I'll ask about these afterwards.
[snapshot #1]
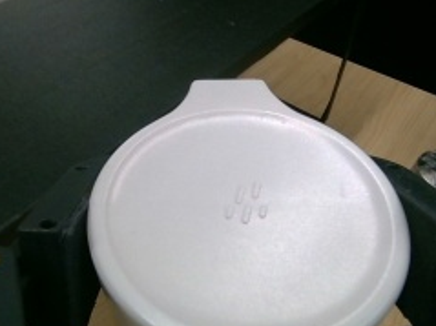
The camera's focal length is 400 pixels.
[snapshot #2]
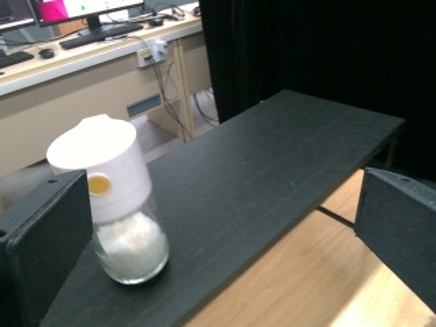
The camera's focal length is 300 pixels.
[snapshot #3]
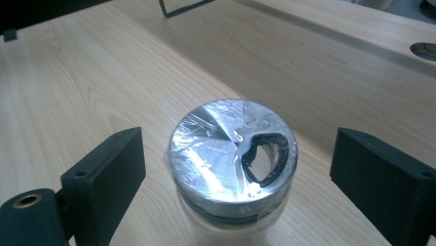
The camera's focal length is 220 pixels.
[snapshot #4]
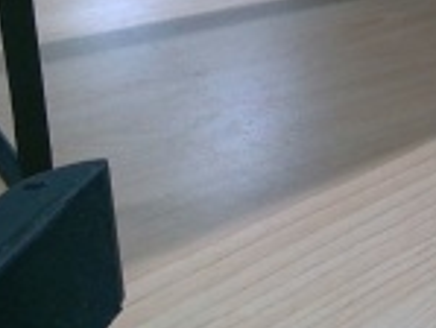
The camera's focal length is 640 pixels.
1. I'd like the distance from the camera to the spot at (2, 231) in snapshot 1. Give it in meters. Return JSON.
{"value_m": 0.144}
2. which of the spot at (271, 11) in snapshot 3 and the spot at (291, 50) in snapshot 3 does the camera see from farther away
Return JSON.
{"value": "spot at (271, 11) in snapshot 3"}
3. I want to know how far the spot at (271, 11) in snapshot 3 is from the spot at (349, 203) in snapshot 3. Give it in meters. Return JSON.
{"value_m": 0.499}
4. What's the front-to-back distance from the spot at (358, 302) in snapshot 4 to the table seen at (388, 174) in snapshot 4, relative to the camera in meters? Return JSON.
{"value_m": 0.091}
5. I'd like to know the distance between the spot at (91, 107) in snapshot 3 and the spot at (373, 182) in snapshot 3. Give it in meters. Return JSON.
{"value_m": 0.395}
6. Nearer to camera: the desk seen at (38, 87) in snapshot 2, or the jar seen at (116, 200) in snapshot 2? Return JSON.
{"value": "jar"}
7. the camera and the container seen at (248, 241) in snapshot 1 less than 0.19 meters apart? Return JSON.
{"value": true}
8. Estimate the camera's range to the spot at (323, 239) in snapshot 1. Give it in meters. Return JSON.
{"value_m": 0.077}
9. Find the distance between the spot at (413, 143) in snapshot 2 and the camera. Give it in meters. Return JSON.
{"value_m": 0.937}
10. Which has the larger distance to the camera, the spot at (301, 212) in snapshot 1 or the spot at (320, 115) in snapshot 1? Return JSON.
{"value": "spot at (320, 115) in snapshot 1"}
